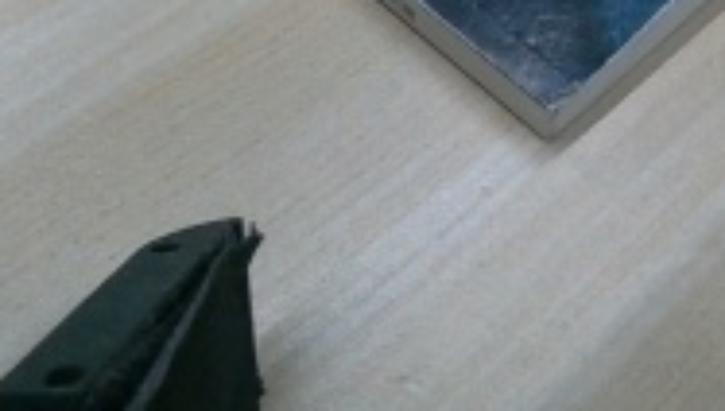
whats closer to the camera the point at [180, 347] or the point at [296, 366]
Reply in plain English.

Comparing the point at [180, 347] and the point at [296, 366], the smaller distance from the camera belongs to the point at [180, 347].

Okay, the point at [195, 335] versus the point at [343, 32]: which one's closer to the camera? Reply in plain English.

When the point at [195, 335] and the point at [343, 32] are compared by distance to the camera, the closer is the point at [195, 335].

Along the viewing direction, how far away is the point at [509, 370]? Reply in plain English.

Along the camera's viewing axis, the point at [509, 370] is 112 millimetres out.

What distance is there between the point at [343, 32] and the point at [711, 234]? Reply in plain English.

The straight-line distance between the point at [343, 32] and the point at [711, 234] is 66 millimetres.

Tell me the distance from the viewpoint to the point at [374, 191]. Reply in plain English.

The distance from the camera to the point at [374, 191] comes out to 125 millimetres.

